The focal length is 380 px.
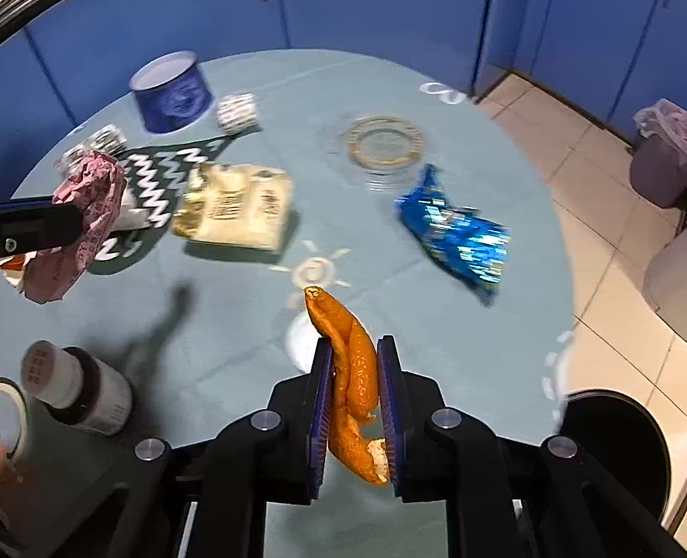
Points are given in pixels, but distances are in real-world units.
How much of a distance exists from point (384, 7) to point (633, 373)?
104.8 cm

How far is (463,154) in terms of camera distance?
27.6 centimetres

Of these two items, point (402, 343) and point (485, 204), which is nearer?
point (402, 343)

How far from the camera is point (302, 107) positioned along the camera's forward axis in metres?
0.320

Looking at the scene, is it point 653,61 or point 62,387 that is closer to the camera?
point 62,387

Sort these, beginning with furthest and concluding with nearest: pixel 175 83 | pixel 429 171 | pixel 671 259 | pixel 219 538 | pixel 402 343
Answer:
1. pixel 671 259
2. pixel 175 83
3. pixel 429 171
4. pixel 402 343
5. pixel 219 538

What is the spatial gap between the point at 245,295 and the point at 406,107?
218 millimetres

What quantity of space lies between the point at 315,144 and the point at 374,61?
151mm

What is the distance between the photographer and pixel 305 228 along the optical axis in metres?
0.250

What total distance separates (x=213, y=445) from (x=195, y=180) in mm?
213

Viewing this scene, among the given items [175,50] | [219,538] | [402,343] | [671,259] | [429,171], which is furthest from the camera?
[671,259]

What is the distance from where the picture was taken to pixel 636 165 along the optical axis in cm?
98.0

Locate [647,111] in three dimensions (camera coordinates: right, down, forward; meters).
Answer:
(0.976, -0.516, 0.825)

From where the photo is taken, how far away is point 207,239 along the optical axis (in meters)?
0.228

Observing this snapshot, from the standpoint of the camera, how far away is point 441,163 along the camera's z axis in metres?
0.272

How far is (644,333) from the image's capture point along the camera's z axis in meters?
0.772

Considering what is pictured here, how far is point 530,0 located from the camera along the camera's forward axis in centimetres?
98.9

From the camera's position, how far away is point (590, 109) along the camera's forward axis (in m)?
1.131

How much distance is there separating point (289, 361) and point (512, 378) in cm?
12.5

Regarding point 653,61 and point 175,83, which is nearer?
point 175,83

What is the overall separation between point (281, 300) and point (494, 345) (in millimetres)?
128

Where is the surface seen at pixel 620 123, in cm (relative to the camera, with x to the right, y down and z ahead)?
(105.7, -57.1, 106.1)

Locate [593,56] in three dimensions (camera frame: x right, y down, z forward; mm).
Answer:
(906, -790, 968)
